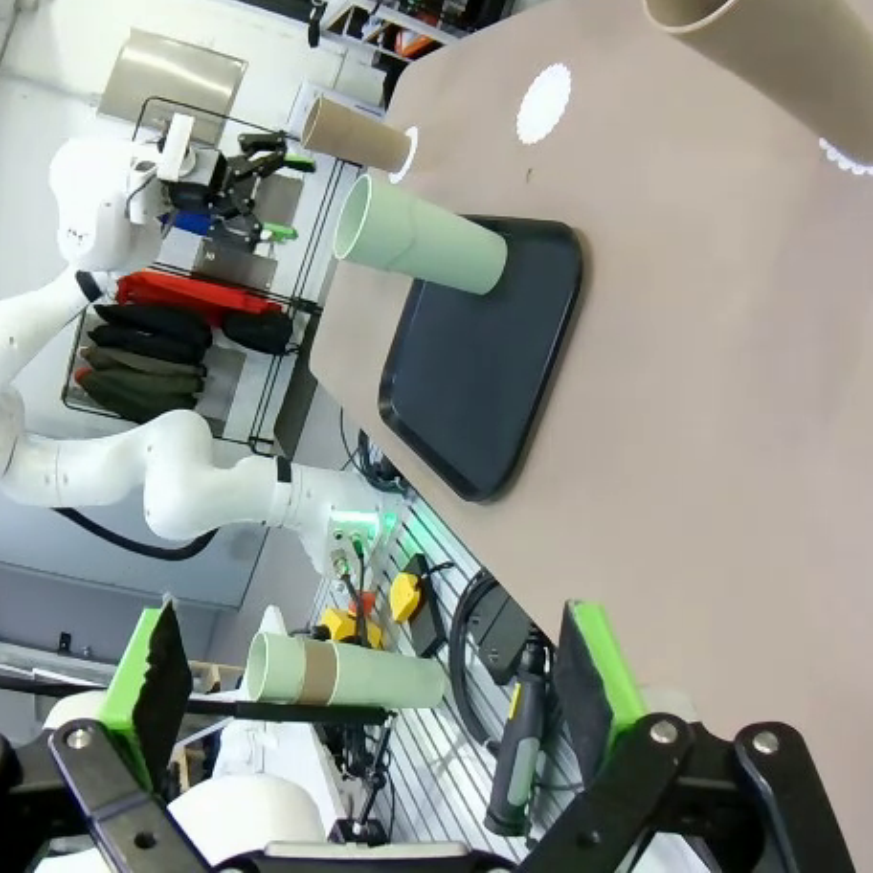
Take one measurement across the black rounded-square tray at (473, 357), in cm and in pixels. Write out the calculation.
Actual size ≈ 26.5 cm
Edge pixels: (434, 470), (521, 220)
Apparent size = √((521 - 434)² + (470 - 220)²) = 265 px
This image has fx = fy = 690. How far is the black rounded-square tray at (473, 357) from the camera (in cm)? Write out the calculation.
Depth = focal length · actual size / apparent size = 690 · 26.5 / 265 = 69.0 cm
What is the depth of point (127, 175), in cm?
72.6
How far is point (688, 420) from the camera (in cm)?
41.1
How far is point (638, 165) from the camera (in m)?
0.499
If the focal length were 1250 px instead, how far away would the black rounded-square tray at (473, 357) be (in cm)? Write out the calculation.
Depth = focal length · actual size / apparent size = 1250 · 26.5 / 265 = 125.0 cm
